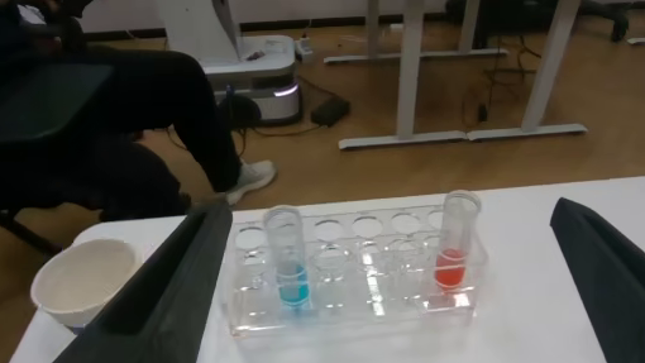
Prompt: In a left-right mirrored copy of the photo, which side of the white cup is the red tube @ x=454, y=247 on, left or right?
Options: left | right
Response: left

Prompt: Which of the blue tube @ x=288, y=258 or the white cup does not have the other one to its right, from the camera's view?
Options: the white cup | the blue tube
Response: the blue tube

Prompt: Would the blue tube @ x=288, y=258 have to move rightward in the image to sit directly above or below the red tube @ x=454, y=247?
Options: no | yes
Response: yes

